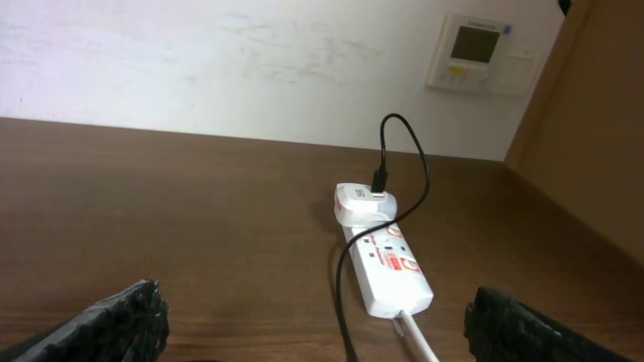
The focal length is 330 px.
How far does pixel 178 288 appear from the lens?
297mm

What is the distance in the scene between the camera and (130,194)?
409 millimetres

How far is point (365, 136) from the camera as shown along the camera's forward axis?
0.654m

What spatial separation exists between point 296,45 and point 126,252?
40.6cm

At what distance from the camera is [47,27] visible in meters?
0.482

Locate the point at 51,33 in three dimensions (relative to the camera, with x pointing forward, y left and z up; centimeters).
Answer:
(48.7, 40.2, 22.0)

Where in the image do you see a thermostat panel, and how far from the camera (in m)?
(481, 52), 0.603 m

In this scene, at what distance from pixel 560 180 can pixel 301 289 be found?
0.548 m

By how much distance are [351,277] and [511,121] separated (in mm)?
561

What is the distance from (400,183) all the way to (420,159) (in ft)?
0.442

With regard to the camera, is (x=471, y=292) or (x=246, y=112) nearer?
(x=471, y=292)

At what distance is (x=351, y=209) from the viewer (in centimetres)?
36.7

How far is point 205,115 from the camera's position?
584 mm

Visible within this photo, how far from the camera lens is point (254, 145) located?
595 mm

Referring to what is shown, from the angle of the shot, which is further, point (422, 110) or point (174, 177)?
point (422, 110)

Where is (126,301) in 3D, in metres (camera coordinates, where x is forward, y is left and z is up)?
(0.078, 0.047, -0.029)

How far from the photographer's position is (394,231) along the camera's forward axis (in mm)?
381

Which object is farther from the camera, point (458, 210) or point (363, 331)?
point (458, 210)
